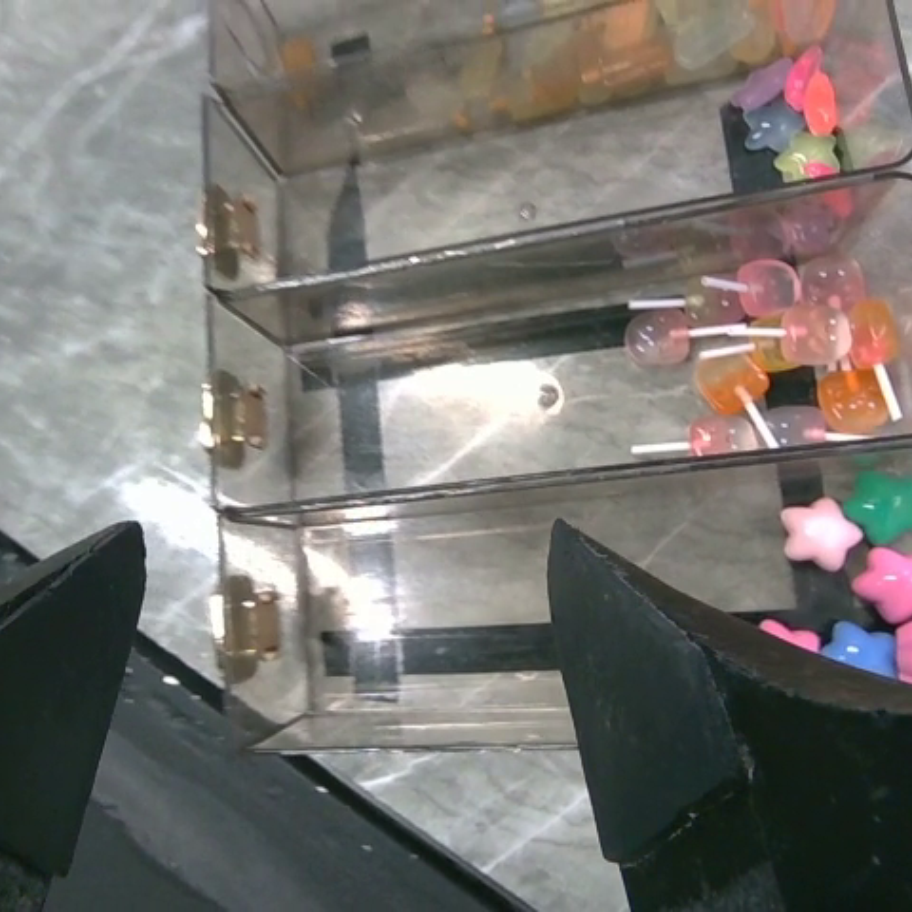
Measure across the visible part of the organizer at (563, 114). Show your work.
Physical size: about 24.8 cm
Edge pixels: (206, 161), (903, 56)
Size in pixels = sqrt((903 - 206)^2 + (161 - 56)^2) = 705 px
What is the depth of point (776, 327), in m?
0.26
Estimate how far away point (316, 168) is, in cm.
33.9
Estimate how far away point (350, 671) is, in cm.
29.8
